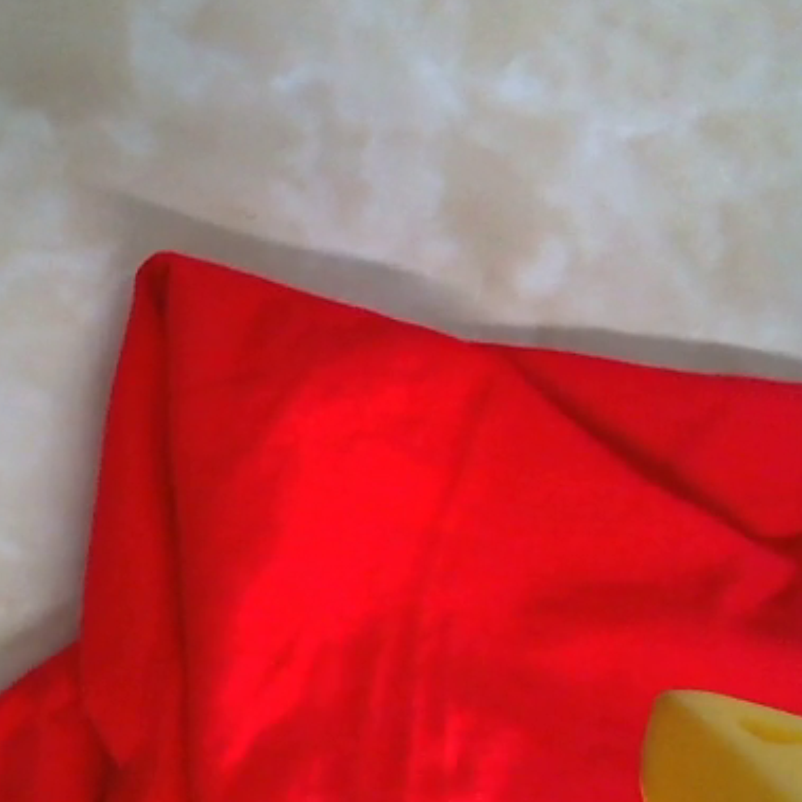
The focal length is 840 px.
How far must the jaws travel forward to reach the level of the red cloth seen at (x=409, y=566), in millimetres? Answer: 101
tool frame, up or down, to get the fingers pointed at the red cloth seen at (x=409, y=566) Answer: down
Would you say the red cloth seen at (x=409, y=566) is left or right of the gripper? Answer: right
